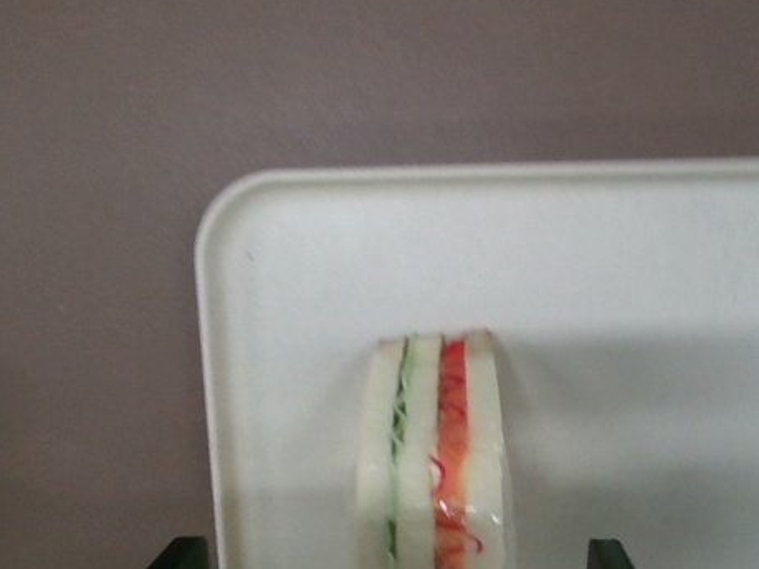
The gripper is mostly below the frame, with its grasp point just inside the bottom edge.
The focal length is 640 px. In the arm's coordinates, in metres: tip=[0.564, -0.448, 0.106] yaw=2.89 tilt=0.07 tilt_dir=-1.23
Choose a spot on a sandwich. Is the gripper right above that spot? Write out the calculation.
Sandwich: pixel (425, 533)
Where the gripper would land: (410, 517)
Gap right in the picture: about 0.004 m
Gap up in the picture: about -0.005 m
Picture right, in the arm's axes = (cos(yaw), sin(yaw)) = (cos(2.89), sin(2.89)) = (-0.969, 0.249)
Picture up, in the arm's axes = (-sin(yaw), cos(yaw)) = (-0.249, -0.969)
Move = gap right * picture right + gap up * picture up = 0.004 * (-0.969, 0.249) + (-0.005) * (-0.249, -0.969) = (-0.003, 0.006) m
Goal = tip + move = (0.564, -0.448) + (-0.003, 0.006) = (0.561, -0.442) m
Length of the move = sqrt((-0.003)^2 + 0.006^2) = 0.007 m
Lined up (within 0.02 m)? 0.007 < 0.02, so yes
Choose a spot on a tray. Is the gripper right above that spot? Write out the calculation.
Tray: pixel (711, 320)
Where the gripper would land: (410, 517)
Gap right in the picture: about 0.112 m
Gap up in the picture: about 0.049 m
Picture right, in the arm's axes = (cos(yaw), sin(yaw)) = (cos(2.89), sin(2.89)) = (-0.969, 0.249)
Picture up, in the arm's axes = (-sin(yaw), cos(yaw)) = (-0.249, -0.969)
Move = gap right * picture right + gap up * picture up = 0.112 * (-0.969, 0.249) + 0.049 * (-0.249, -0.969) = (-0.121, -0.020) m
Goal = tip + move = (0.564, -0.448) + (-0.121, -0.020) = (0.443, -0.468) m
Length of the move = sqrt((-0.121)^2 + (-0.020)^2) = 0.123 m
Lined up (within 0.02 m)? 0.123 >= 0.02, so no
